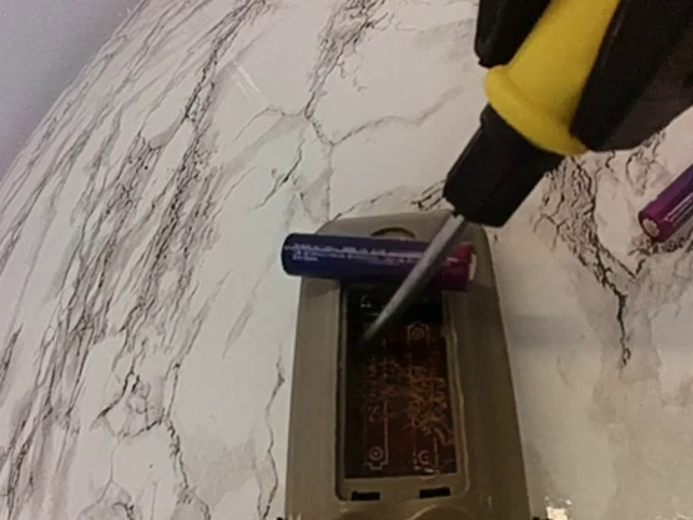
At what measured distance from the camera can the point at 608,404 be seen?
9.9 cm

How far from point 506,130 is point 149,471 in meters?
0.16

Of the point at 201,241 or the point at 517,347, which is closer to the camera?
the point at 517,347

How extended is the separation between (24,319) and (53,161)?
19.8cm

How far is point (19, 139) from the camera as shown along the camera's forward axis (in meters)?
0.56

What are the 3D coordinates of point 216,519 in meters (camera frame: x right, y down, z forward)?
(-0.041, 0.076, 0.132)

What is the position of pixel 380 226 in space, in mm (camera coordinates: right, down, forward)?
(9, -8, 126)

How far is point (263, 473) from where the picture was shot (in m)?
0.13

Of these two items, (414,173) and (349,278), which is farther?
(414,173)

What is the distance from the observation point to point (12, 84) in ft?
1.77

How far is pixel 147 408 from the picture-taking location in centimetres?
17.2

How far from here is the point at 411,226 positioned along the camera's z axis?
0.12 metres

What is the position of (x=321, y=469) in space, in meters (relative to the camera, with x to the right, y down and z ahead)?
(-0.005, 0.039, 0.089)

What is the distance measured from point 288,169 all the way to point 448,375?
0.13m

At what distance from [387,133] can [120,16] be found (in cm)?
68.6

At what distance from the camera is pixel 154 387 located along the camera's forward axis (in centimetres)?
17.5

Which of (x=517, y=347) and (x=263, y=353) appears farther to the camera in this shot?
(x=263, y=353)

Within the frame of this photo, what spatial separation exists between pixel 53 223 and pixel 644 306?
357mm

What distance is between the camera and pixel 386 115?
19.3cm

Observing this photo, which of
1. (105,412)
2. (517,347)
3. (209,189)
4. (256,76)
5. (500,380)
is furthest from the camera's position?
(256,76)

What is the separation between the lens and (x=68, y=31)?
598mm

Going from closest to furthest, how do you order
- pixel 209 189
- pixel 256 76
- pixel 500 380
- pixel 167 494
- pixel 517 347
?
1. pixel 500 380
2. pixel 517 347
3. pixel 167 494
4. pixel 209 189
5. pixel 256 76

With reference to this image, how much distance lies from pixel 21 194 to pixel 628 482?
0.52 meters
